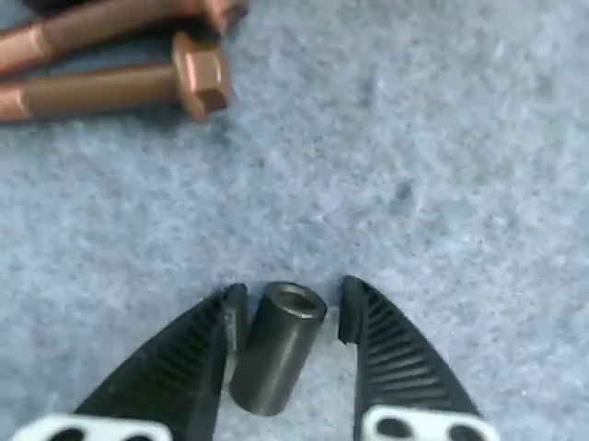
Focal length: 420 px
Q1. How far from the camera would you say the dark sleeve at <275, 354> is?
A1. 10.6 cm

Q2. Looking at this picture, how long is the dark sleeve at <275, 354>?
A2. 3.5 cm

